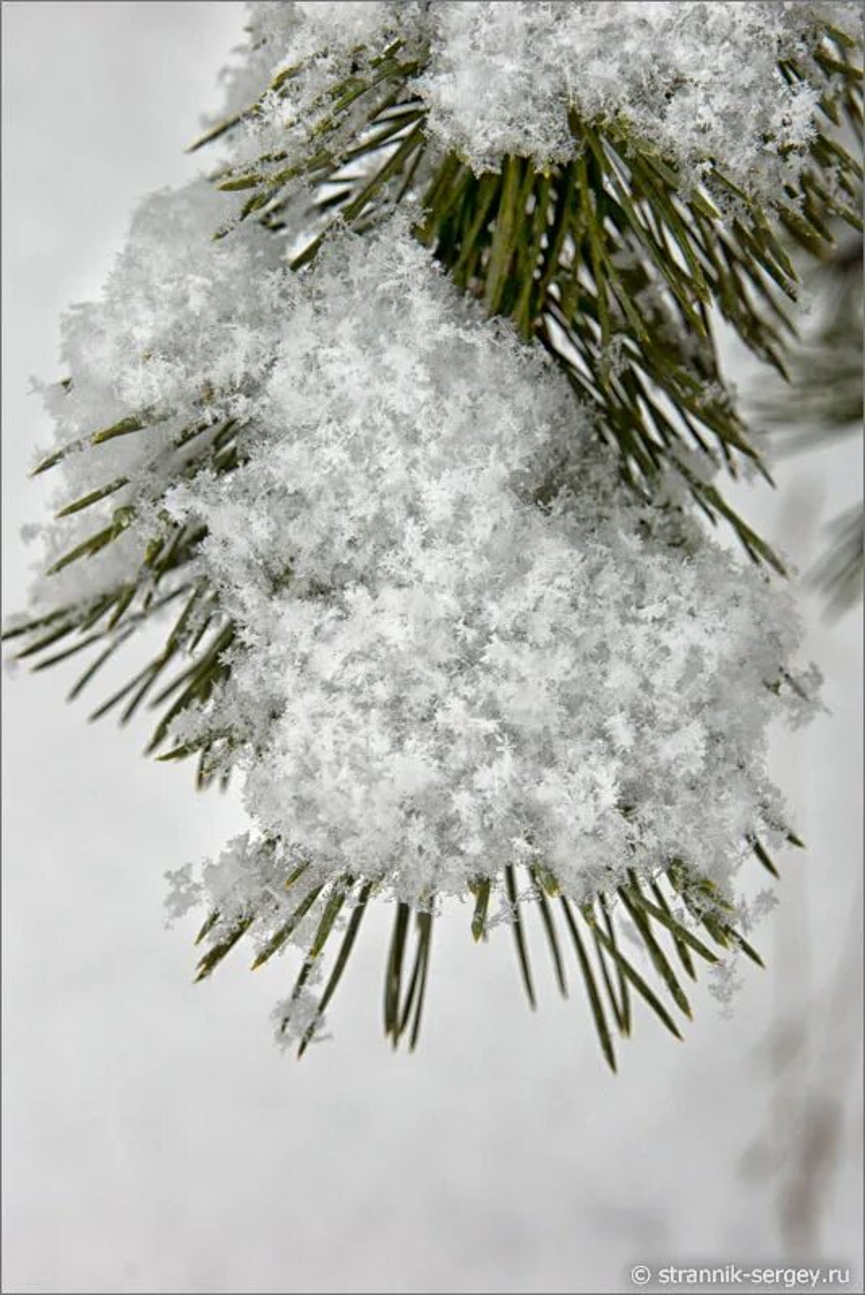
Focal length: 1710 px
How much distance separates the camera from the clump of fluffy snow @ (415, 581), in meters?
0.248 meters
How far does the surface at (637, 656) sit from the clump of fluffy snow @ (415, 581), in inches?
1.4 inches
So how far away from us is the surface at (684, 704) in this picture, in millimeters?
253 millimeters
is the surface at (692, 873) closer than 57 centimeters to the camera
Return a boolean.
true
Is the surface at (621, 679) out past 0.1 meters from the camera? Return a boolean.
true
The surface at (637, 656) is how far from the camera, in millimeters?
253 millimeters
